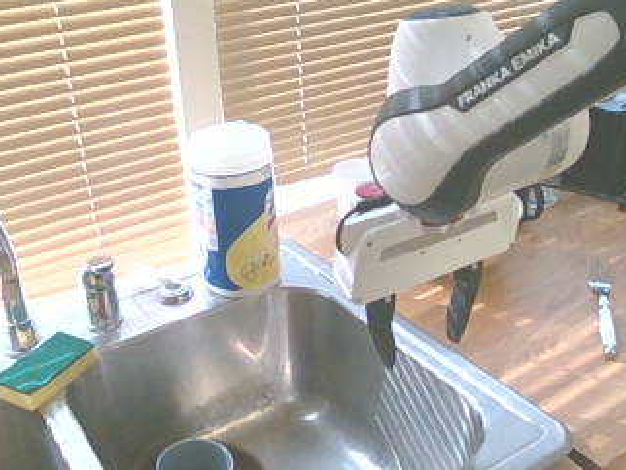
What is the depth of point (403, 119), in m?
0.537
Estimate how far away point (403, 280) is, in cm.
71.3
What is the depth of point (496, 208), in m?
0.742
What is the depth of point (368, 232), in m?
0.672
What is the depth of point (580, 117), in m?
0.579
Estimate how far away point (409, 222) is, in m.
0.691
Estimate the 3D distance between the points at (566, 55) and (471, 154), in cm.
9.2
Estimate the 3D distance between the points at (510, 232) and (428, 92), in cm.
29.2
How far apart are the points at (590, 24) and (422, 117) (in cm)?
13.0
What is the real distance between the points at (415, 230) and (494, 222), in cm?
10.0
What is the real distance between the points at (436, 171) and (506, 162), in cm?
5.7
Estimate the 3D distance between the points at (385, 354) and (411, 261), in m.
0.109
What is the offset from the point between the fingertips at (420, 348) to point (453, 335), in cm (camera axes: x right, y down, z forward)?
3.7, -1.1, 1.3
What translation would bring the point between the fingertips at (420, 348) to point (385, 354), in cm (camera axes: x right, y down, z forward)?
-4.1, -0.2, -3.3
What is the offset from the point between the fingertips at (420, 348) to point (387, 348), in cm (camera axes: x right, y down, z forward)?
-4.0, -0.9, -4.2
